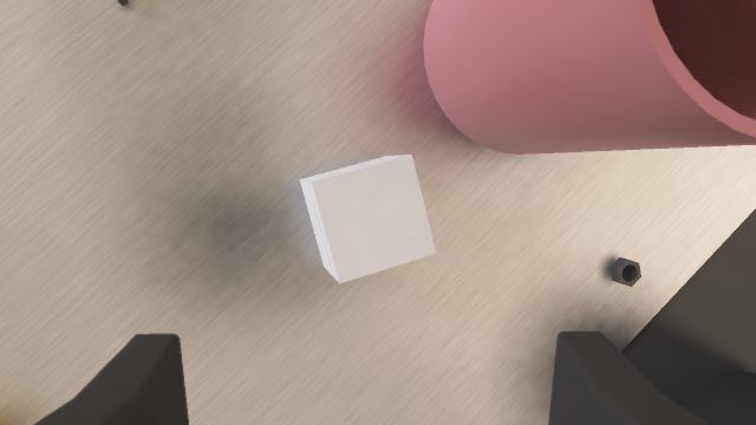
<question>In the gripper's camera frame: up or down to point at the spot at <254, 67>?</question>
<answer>up</answer>
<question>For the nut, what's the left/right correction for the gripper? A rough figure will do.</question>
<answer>right by 10cm</answer>
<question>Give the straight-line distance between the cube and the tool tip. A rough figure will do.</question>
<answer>roughly 7cm</answer>
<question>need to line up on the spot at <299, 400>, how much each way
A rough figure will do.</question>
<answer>left by 2cm, down by 6cm</answer>
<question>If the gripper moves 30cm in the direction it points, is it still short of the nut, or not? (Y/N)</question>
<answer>N</answer>
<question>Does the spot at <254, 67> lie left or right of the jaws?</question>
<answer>left</answer>
